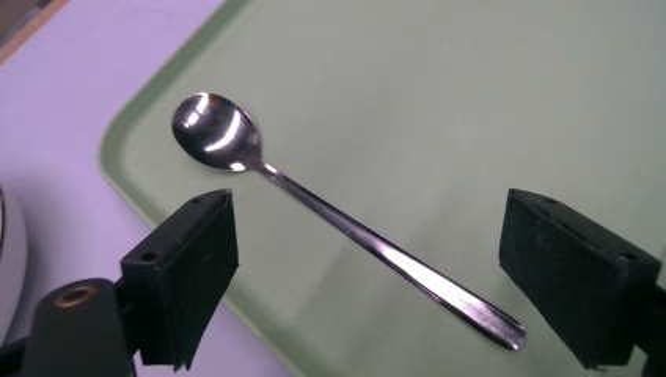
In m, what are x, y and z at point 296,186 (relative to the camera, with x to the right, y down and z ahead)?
(-0.018, -0.001, 0.161)

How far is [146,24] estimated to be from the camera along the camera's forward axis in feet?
0.852

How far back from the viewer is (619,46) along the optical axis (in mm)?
144

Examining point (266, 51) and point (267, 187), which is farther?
point (266, 51)

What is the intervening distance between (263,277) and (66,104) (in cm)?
21.9

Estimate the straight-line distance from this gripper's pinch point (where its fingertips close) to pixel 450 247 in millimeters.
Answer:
43

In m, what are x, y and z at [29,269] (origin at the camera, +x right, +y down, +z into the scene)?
(-0.175, 0.046, 0.194)

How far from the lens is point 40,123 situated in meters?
0.249

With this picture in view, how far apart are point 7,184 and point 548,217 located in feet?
1.027

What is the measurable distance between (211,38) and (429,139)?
6.39 inches

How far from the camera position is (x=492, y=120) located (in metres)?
0.147

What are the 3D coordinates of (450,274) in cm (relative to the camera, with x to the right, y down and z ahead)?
(4.4, 3.2, 12.9)

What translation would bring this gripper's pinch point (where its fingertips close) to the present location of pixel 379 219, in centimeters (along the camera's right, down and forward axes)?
(1.0, 0.5, 3.1)

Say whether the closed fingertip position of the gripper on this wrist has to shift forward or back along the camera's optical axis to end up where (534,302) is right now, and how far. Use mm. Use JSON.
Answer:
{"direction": "back", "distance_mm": 30}

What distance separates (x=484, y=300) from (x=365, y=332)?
45mm

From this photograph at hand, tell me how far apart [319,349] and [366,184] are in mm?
70

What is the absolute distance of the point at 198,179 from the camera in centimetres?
18.1

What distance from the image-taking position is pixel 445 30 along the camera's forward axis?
0.173 meters

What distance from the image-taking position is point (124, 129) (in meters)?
0.207

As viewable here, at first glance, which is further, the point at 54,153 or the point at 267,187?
the point at 54,153

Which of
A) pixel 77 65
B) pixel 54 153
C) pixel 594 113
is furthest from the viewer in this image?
pixel 77 65

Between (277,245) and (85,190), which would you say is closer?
(277,245)

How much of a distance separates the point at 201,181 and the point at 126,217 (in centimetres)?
5.0

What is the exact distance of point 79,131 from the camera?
0.232m

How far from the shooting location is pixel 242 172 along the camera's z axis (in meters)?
0.175

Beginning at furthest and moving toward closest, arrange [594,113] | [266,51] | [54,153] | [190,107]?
[54,153] → [266,51] → [190,107] → [594,113]

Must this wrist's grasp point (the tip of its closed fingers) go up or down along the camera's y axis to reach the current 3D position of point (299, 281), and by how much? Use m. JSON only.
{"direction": "down", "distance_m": 0.032}
